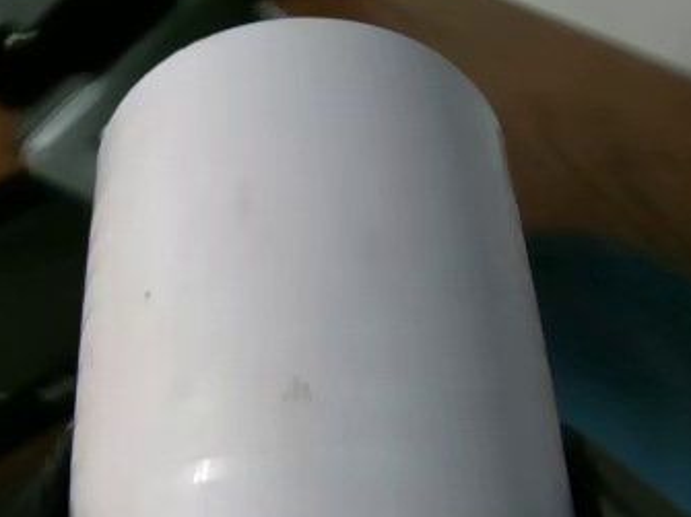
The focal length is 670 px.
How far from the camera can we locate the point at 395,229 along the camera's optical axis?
8.5cm

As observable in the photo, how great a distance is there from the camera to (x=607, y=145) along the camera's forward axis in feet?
1.638

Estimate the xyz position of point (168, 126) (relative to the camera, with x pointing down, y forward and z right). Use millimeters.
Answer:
(-19, 94, -25)

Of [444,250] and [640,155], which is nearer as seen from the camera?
[444,250]

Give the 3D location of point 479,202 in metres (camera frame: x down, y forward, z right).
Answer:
(-0.008, 0.096, 0.019)

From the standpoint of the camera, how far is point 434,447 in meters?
0.076

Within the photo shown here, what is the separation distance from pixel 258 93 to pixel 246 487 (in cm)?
5.1

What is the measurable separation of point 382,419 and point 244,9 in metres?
0.121

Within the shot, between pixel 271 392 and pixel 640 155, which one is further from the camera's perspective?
pixel 640 155

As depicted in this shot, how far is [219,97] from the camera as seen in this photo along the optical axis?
3.62 inches

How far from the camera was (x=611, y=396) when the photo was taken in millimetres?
344

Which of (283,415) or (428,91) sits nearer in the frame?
(283,415)

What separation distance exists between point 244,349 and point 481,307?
31 millimetres

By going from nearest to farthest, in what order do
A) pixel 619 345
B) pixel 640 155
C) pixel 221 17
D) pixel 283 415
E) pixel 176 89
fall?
pixel 283 415 < pixel 176 89 < pixel 221 17 < pixel 619 345 < pixel 640 155

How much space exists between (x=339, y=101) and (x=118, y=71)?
8.6cm

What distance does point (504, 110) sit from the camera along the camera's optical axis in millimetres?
562

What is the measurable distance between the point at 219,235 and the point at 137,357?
0.060ft

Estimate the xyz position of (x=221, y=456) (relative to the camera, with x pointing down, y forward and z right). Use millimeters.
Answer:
(22, 73, -14)

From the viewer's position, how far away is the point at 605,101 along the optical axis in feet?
1.764

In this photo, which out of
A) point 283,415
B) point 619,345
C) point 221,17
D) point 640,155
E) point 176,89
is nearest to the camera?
point 283,415

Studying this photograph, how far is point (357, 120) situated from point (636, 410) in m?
0.297

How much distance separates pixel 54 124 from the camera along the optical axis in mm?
153

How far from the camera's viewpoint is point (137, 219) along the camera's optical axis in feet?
0.299
